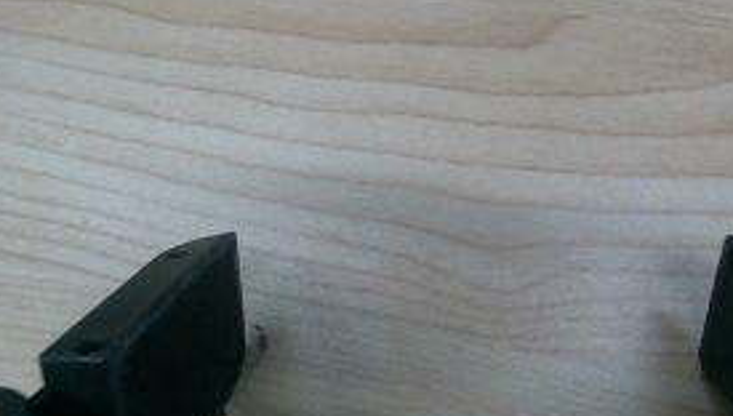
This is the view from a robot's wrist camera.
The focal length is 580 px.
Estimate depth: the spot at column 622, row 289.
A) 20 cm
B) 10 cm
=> B) 10 cm
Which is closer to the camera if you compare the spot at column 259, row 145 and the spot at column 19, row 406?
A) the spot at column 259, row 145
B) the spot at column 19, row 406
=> B) the spot at column 19, row 406
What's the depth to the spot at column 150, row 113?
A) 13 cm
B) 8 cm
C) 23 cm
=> A) 13 cm
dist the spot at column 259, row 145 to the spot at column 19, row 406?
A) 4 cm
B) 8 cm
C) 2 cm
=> B) 8 cm
